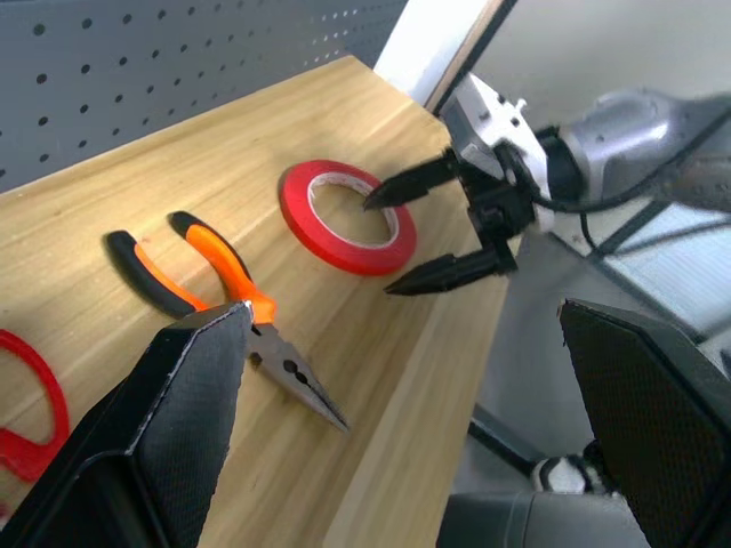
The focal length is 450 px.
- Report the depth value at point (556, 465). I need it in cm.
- 92.4 cm
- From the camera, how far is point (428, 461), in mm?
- 262 mm
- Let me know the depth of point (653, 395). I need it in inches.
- 2.7 in
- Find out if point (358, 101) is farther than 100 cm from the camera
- no
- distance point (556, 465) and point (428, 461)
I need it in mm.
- 808 mm
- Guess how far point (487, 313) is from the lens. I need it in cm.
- 37.4 cm
